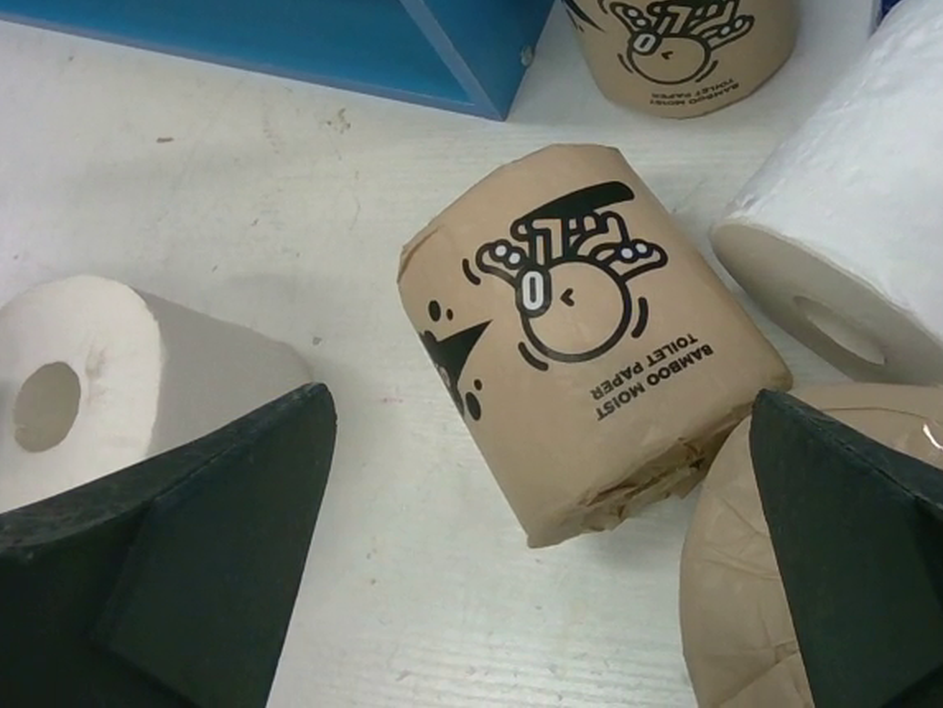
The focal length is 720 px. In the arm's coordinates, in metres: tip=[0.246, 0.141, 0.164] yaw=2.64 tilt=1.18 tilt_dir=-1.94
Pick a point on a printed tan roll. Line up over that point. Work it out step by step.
Printed tan roll: at (604, 358)
Where the gripper would land: (609, 435)
Offset right in the picture ≈ -0.001 m
Offset up in the picture ≈ 0.023 m
Picture right, in the arm's axes = (cos(yaw), sin(yaw)) = (cos(2.64), sin(2.64)) = (-0.877, 0.481)
Picture up, in the arm's axes = (-sin(yaw), cos(yaw)) = (-0.481, -0.877)
Move = offset right * picture right + offset up * picture up = -0.001 * (-0.877, 0.481) + 0.023 * (-0.481, -0.877) = (-0.010, -0.021) m
Goal = tip + move = (0.246, 0.141) + (-0.010, -0.021) = (0.236, 0.120) m
Distance to move = sqrt((-0.010)^2 + (-0.021)^2) = 0.023 m
Lined up to begin with (within 0.02 m)? 0.023 >= 0.02, so no
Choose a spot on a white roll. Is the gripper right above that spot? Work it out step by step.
White roll: at (935, 229)
Where the gripper would land: (609, 435)
Offset right in the picture ≈ 0.092 m
Offset up in the picture ≈ 0.050 m
Picture right, in the arm's axes = (cos(yaw), sin(yaw)) = (cos(2.64), sin(2.64)) = (-0.877, 0.481)
Picture up, in the arm's axes = (-sin(yaw), cos(yaw)) = (-0.481, -0.877)
Move = offset right * picture right + offset up * picture up = 0.092 * (-0.877, 0.481) + 0.050 * (-0.481, -0.877) = (-0.105, 0.000) m
Goal = tip + move = (0.246, 0.141) + (-0.105, 0.000) = (0.141, 0.141) m
Distance to move = sqrt((-0.105)^2 + 0.000^2) = 0.105 m
Lined up (within 0.02 m)? 0.105 >= 0.02, so no
